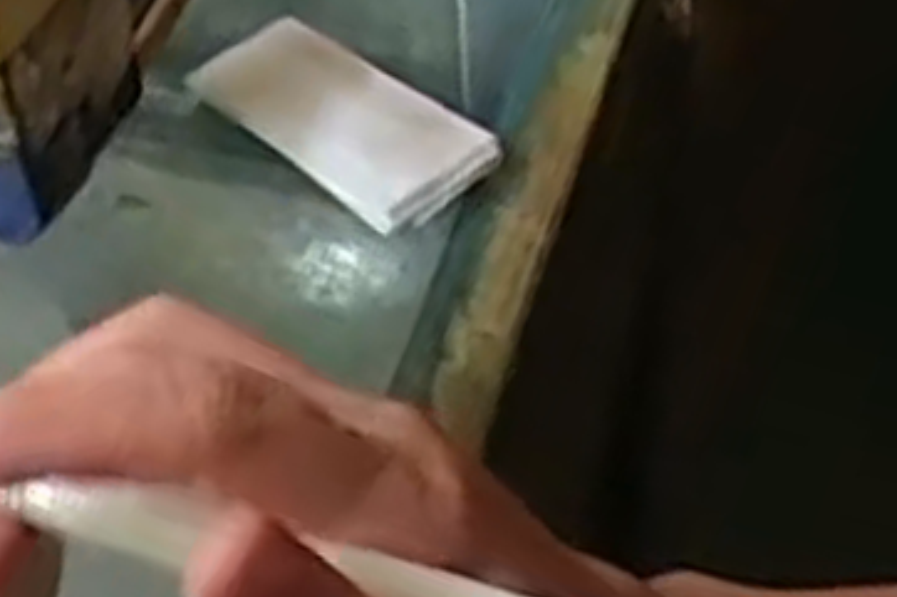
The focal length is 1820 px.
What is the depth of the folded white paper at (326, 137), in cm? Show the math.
Opposite edges: (242, 39), (456, 198)
Actual size ≈ 6.1 cm
Size in pixels = √((456 - 242)² + (198 - 39)²) = 267 px
Distance from the camera = focal length × actual size / size in pixels = 1820 × 6.1 / 267 = 41.6 cm
